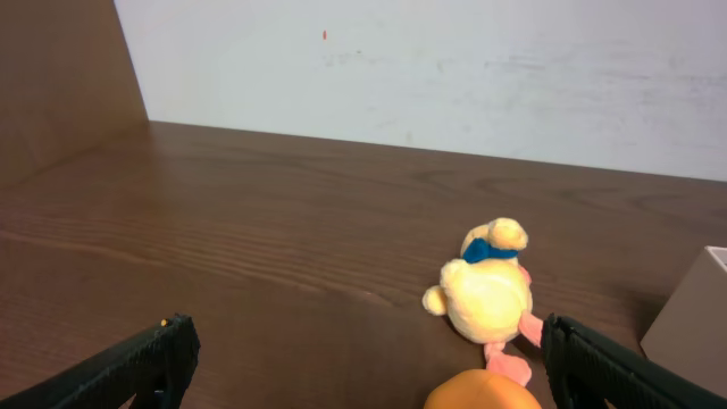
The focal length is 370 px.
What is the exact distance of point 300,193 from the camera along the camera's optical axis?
480 mm

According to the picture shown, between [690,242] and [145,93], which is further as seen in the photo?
[145,93]

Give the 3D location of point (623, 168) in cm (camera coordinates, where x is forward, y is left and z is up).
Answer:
(56.4, -39.6, 5.7)

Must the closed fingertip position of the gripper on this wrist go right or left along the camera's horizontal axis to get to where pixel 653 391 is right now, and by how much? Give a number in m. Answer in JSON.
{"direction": "right", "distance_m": 0.046}

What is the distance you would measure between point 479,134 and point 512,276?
1.166ft

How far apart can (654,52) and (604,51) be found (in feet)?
0.198

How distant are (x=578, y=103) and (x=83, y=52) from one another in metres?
0.738

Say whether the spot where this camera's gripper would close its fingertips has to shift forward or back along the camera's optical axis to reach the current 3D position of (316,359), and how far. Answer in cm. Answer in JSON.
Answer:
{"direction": "forward", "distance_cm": 18.2}

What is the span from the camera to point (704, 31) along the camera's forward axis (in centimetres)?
45.8

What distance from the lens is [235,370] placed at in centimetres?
26.7

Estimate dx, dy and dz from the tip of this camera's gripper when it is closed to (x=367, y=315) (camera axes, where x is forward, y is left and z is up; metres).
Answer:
(0.220, -0.002, -0.060)

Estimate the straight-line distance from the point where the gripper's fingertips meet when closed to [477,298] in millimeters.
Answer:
190

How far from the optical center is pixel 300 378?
0.864 ft

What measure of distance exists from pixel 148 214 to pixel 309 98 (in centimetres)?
30.2

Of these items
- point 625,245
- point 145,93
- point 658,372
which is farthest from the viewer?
point 145,93

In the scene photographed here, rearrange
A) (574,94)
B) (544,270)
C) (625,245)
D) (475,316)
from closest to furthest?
(475,316) → (544,270) → (625,245) → (574,94)

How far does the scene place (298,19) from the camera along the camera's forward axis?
1.786ft

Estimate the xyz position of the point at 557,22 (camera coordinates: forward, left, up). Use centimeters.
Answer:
(48.1, -25.1, 24.1)

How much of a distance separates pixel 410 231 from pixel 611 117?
36.0 centimetres

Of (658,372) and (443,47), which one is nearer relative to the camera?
(658,372)

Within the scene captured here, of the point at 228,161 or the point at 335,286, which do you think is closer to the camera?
the point at 335,286

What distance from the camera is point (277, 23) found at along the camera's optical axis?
55.2 cm

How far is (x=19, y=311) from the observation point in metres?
0.304

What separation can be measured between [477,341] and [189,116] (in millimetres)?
622

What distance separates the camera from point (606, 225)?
44.3cm

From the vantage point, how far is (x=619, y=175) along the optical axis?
21.85 inches

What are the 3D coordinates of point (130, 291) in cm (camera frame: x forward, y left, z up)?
(32.8, 21.2, -7.7)
